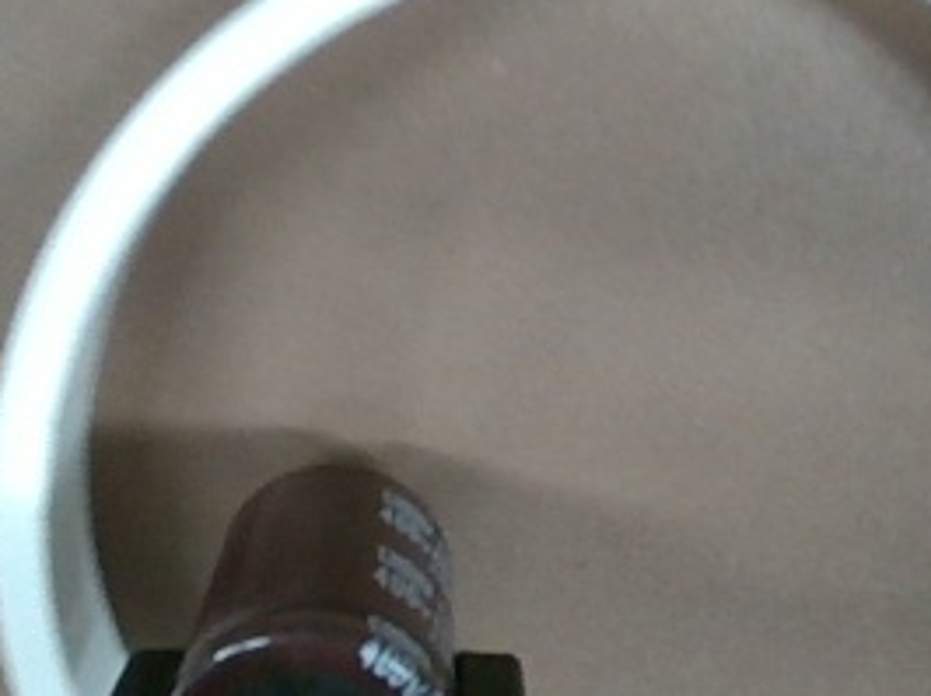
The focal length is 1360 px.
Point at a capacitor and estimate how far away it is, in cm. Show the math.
Position in the image: (316, 690)
Opposite edges: (176, 676), (453, 676)
Span in the image = 453 - 176 = 277 px
True span ≈ 2.7 cm
Depth = focal length × true span / span in the image = 1360 × 2.7 / 277 = 13.3 cm
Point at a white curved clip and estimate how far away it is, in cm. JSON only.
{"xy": [274, 33], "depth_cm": 14.8}
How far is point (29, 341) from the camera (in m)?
0.157
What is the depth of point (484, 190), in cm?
17.7
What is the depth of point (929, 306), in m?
0.182
